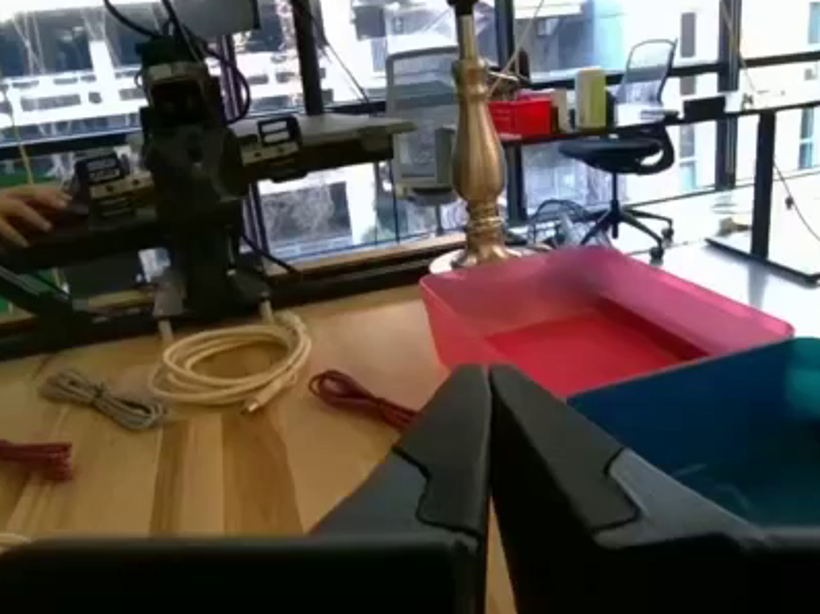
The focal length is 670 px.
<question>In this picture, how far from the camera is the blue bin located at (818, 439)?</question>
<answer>0.402 metres</answer>
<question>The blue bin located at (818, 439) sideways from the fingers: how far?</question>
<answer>Right by 0.223 metres</answer>
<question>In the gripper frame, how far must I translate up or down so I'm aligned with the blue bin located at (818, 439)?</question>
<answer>Down by 0.179 metres</answer>
